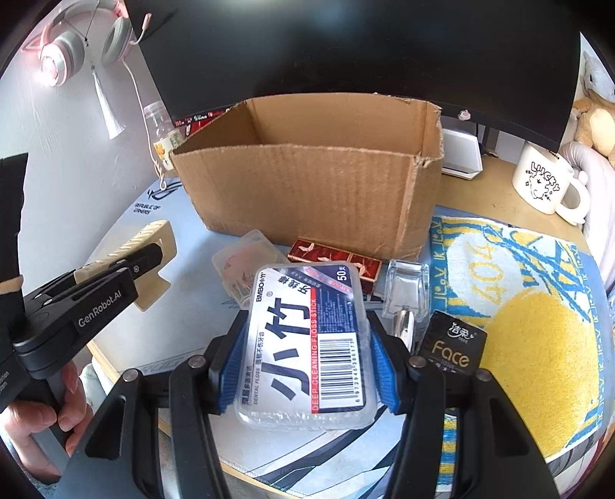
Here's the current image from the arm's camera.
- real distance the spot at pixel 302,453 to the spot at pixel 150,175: 53.5 cm
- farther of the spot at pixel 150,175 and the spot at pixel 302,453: The spot at pixel 150,175
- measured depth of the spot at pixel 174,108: 29.1 cm
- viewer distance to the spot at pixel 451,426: 10.5 cm
